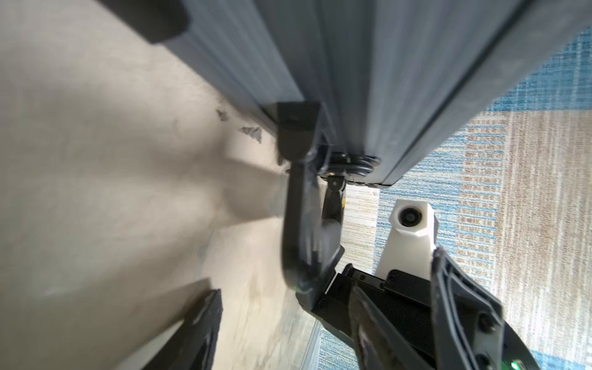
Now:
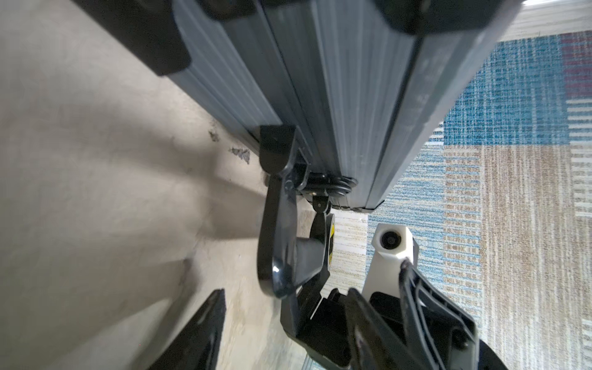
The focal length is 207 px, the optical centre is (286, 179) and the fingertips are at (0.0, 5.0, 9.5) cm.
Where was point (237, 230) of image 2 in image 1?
[251, 214]
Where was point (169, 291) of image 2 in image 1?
[184, 287]
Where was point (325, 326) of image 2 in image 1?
[340, 301]
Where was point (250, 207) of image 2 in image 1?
[264, 189]
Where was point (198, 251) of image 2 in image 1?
[211, 242]
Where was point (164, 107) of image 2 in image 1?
[162, 83]
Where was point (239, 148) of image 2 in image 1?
[250, 126]
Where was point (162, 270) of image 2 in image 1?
[176, 267]
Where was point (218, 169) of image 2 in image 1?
[229, 151]
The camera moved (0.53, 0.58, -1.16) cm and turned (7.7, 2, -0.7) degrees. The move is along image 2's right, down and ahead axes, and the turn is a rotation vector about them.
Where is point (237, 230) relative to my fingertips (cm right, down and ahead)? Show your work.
Same point in image 1: (251, 214)
Lens distortion: small, but non-square pixels can throw off triangulation
Depth ≈ 13.2 cm
Right of the camera ≈ -3.1 cm
Down from the camera ≈ 3.0 cm
From the fingertips = (right, down, depth) - fingertips = (-3.1, 3.0, 13.2) - (0.0, 5.0, 9.5) = (-3.1, -2.0, 3.7) cm
Between the fingers? no
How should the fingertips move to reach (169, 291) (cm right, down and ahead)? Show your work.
Same point in image 1: (184, 287)
Lens distortion: small
With the camera's turn undone = (184, 287) rotated by (-7.7, -2, 0.7) degrees = (164, 326)
Disparity in y = 326 - 291 = 35 px
Pixels from centre = 326 - 179 = 147 px
Depth = (focal length × move down - pixels from centre × move ahead) / disparity = (207 × 0.58 - 147 × (-1.16)) / 35 = (120.06 - (-170.52)) / 35 = 290.58 / 35 = 8.3 cm
Right of the camera ≈ -4.7 cm
Down from the camera ≈ 4.2 cm
From the fingertips = (right, down, depth) - fingertips = (-4.7, 4.2, 8.3) - (0.0, 5.0, 9.5) = (-4.7, -0.8, -1.2) cm
Between the fingers? maybe
